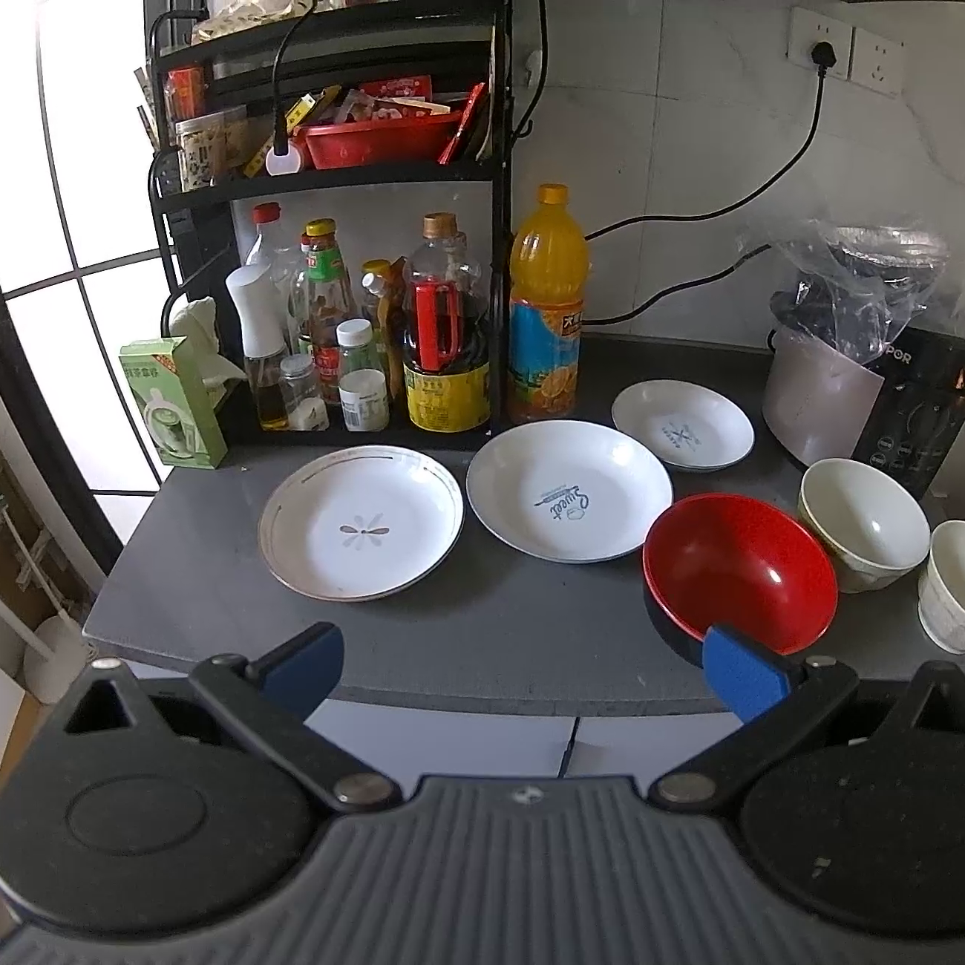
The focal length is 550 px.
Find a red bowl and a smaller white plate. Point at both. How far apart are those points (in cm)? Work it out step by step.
Red bowl: pixel (723, 557), depth ≈ 48.7 cm
Smaller white plate: pixel (686, 424), depth ≈ 67.7 cm
Offset across the image ≈ 14.8 cm
Depth offset = 67.7 - 48.7 = 19.0 cm
Distance = √(offset across the image² + depth offset²) = √(14.8² + 19.0²) = 24.1 cm
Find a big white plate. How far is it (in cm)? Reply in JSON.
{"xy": [360, 520], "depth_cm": 54.2}
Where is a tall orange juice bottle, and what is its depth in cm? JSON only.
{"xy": [550, 256], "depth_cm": 51.5}
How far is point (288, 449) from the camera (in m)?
0.632
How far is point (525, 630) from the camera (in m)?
0.466
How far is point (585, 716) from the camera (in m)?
0.436
